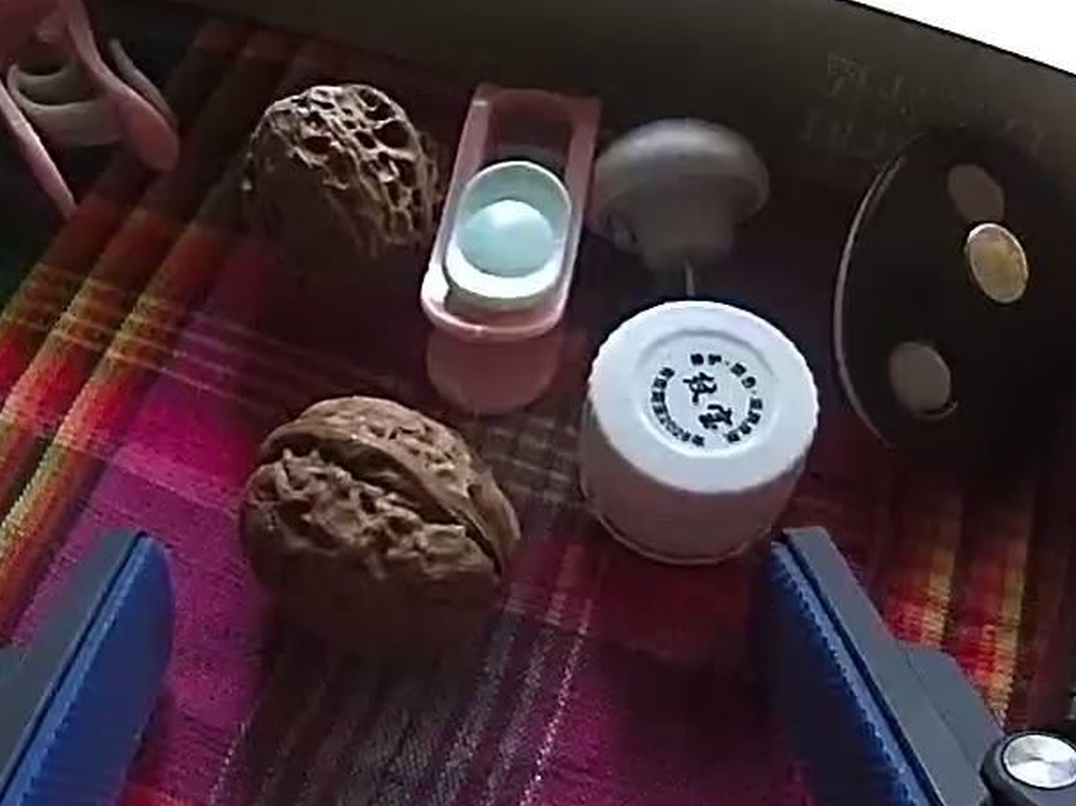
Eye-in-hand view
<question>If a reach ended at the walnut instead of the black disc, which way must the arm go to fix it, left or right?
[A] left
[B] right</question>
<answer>B</answer>
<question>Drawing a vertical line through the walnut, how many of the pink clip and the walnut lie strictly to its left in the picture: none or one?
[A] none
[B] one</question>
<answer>B</answer>
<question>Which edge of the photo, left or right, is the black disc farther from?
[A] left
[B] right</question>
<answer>A</answer>
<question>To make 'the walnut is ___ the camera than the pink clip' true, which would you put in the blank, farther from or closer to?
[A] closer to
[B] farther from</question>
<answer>A</answer>
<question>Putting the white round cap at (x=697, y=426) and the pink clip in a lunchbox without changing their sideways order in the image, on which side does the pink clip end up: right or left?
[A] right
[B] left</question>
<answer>B</answer>
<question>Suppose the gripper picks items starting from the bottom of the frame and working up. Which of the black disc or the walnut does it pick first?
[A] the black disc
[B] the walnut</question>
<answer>B</answer>
